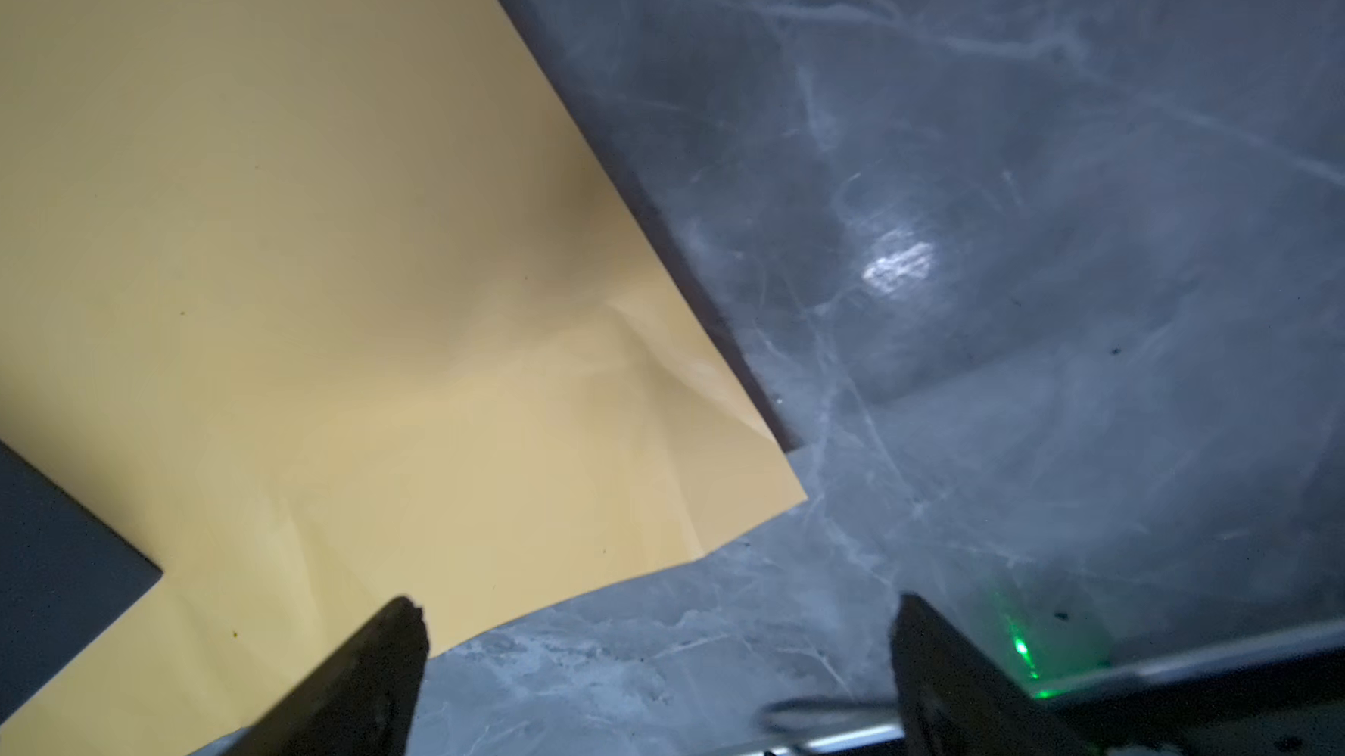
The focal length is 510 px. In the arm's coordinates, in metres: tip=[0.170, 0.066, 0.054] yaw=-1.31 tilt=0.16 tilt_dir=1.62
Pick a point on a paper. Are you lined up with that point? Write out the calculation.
Paper: at (278, 275)
Spot straight below the gripper: (669, 455)
Error right in the picture: about -0.103 m
Error up in the picture: about 0.044 m
Picture right, in the arm's axes = (cos(yaw), sin(yaw)) = (cos(-1.31), sin(-1.31)) = (0.258, -0.966)
Picture up, in the arm's axes = (-sin(yaw), cos(yaw)) = (0.966, 0.258)
Move = error right * picture right + error up * picture up = -0.103 * (0.258, -0.966) + 0.044 * (0.966, 0.258) = (0.016, 0.111) m
Target = tip + move = (0.170, 0.066) + (0.016, 0.111) = (0.186, 0.177) m
Length of the move = sqrt(0.016^2 + 0.111^2) = 0.112 m
Lined up (within 0.02 m)? 0.112 >= 0.02, so no
